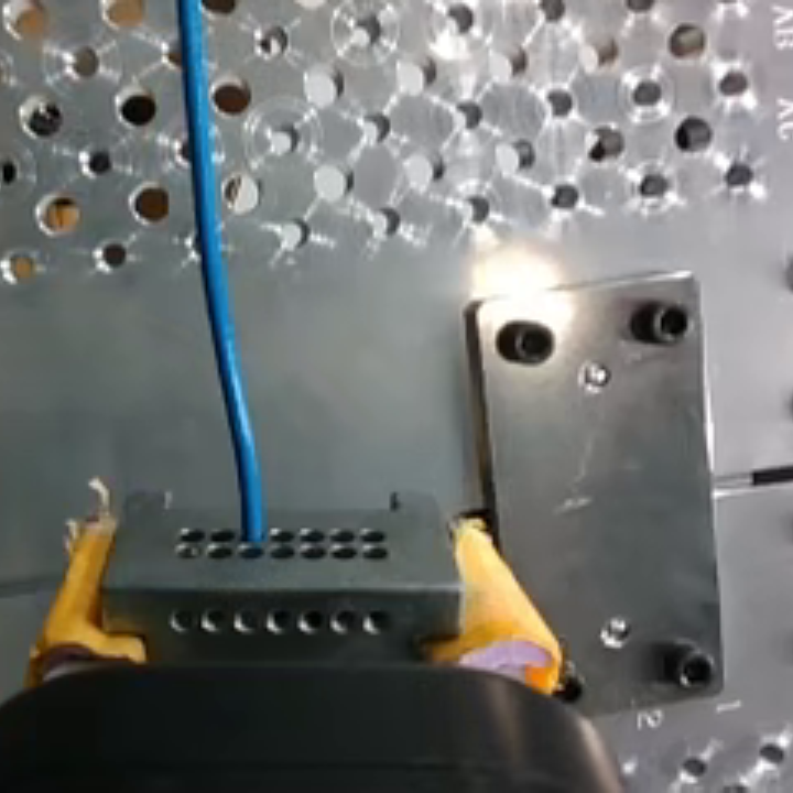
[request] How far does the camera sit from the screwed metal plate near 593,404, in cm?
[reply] 22.1
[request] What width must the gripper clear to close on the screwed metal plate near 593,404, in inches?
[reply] 1.9
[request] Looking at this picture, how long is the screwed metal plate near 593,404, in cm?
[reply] 9.7
